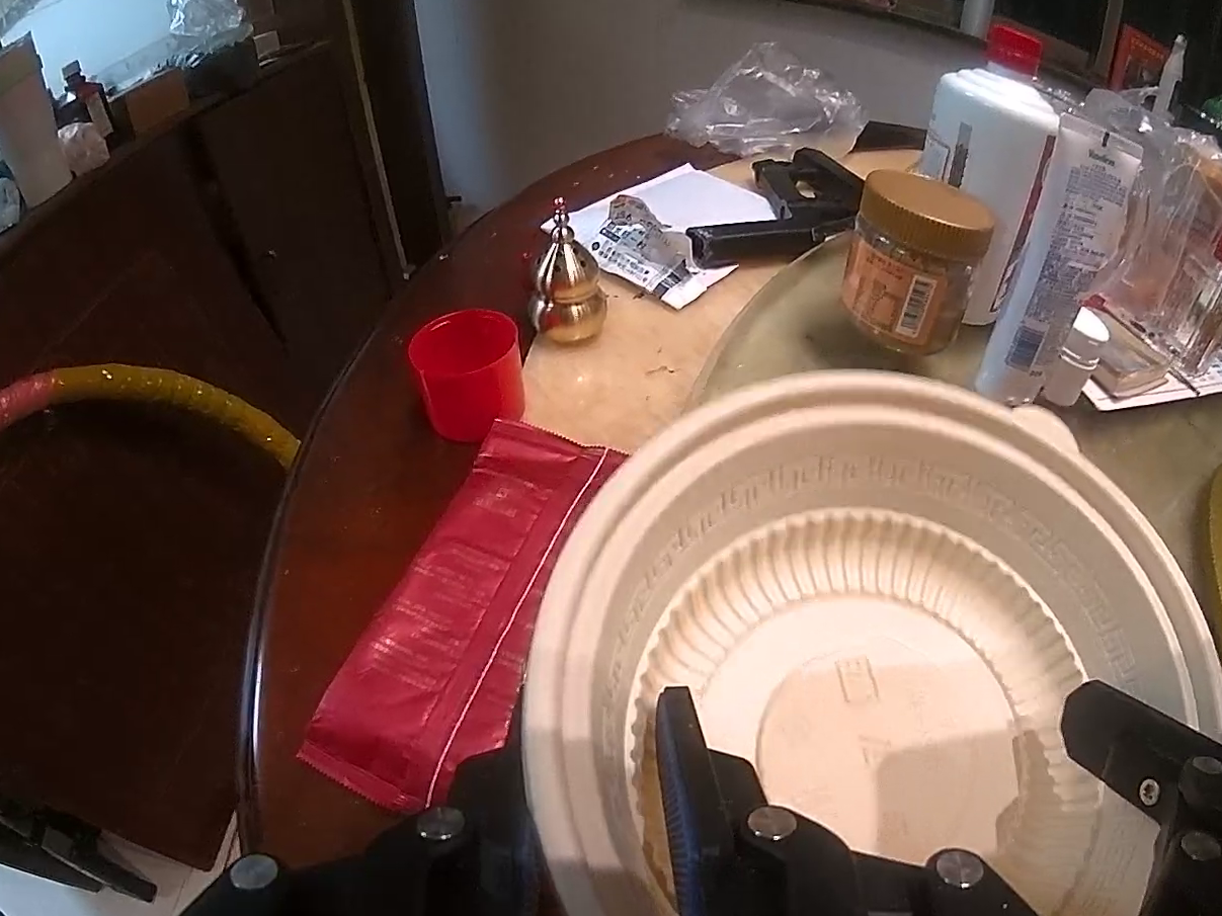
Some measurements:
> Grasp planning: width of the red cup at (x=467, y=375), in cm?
5.1 cm
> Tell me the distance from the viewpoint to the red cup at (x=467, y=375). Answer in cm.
27.1 cm
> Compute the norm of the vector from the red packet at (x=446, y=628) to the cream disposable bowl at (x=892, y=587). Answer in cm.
15.5 cm
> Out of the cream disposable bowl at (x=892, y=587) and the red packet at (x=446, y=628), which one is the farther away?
The red packet
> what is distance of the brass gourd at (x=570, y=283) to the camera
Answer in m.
0.316 m
